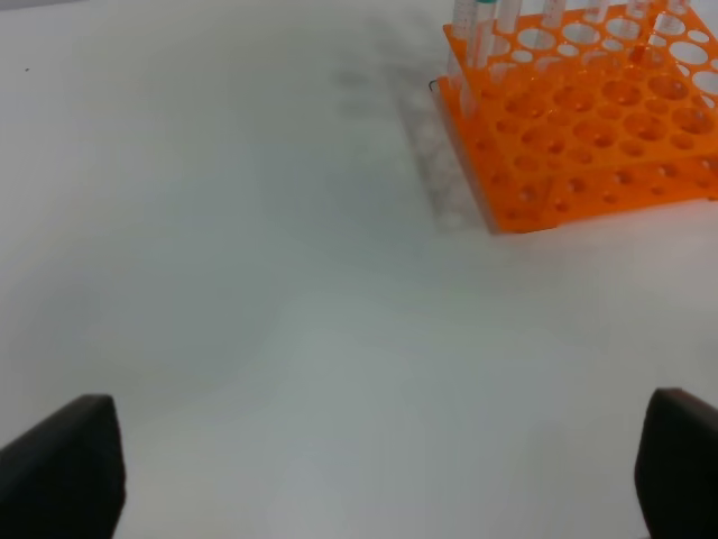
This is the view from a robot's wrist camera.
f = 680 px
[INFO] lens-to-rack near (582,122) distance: 44.3 centimeters
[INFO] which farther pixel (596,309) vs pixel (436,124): Pixel (436,124)
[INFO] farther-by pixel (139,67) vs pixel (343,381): 16.0 centimeters
